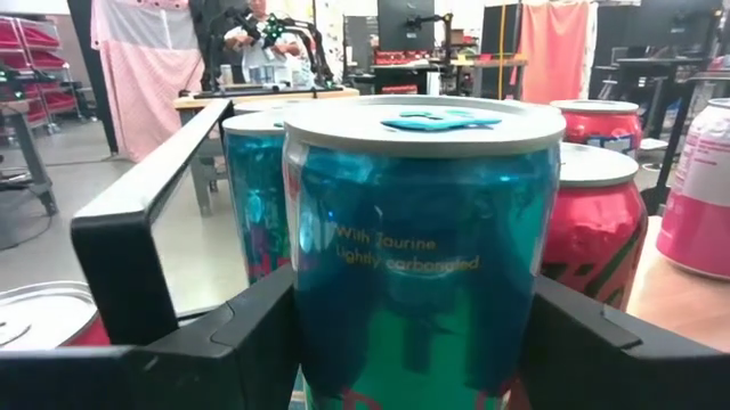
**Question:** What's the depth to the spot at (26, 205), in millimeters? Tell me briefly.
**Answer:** The spot at (26, 205) appears at a camera distance of 2955 mm.

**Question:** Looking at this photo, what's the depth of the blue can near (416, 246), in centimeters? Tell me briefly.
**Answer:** The blue can near (416, 246) sits 6.1 cm from the camera.

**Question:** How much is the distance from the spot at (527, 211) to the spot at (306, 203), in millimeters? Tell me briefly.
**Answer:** From the spot at (527, 211) to the spot at (306, 203) it is 39 mm.

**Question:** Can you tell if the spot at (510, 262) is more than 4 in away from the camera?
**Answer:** No

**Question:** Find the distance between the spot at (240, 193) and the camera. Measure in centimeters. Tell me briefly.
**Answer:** The spot at (240, 193) is at a depth of 13.7 cm.

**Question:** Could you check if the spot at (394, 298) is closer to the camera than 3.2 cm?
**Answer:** No

